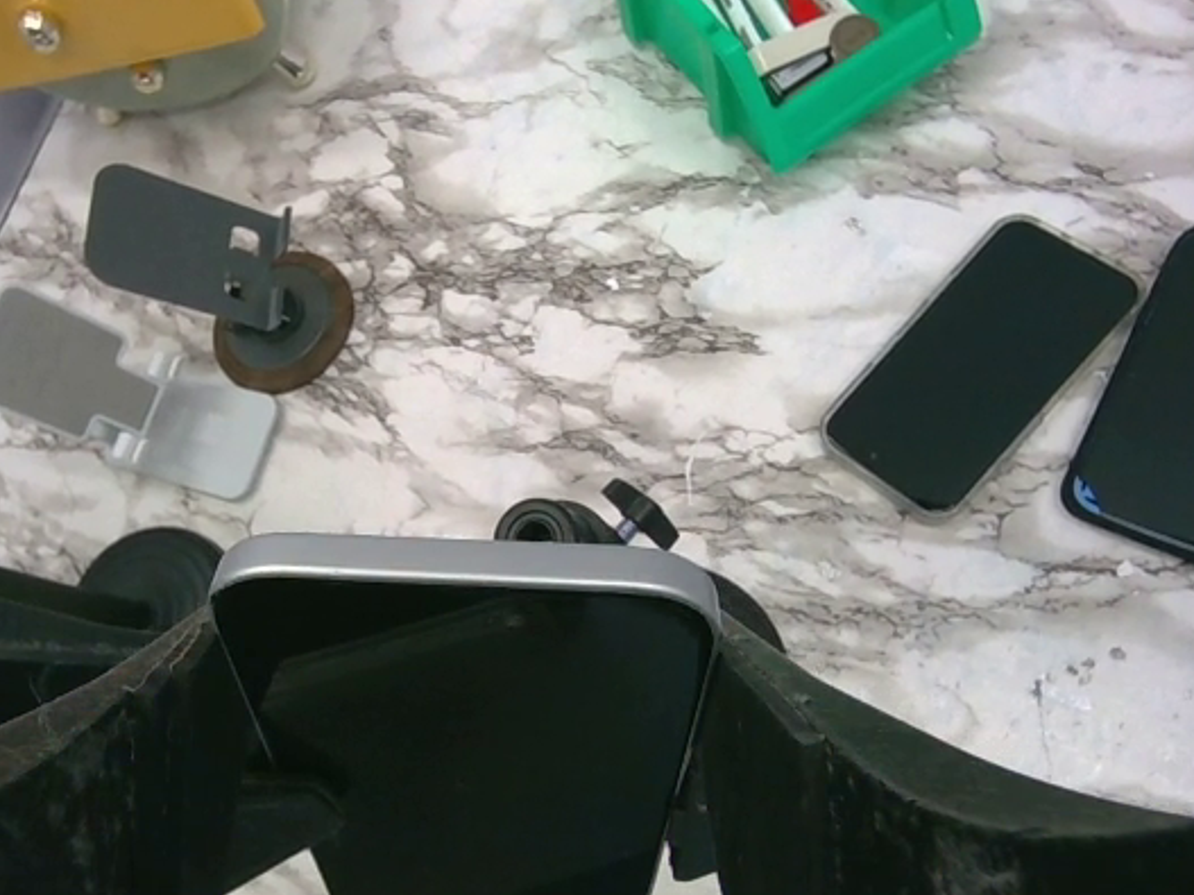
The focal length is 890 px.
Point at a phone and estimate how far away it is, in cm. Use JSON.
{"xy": [1029, 307], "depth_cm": 41.2}
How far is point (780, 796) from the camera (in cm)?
9.8
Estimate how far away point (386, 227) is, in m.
0.54
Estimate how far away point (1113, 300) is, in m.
0.40
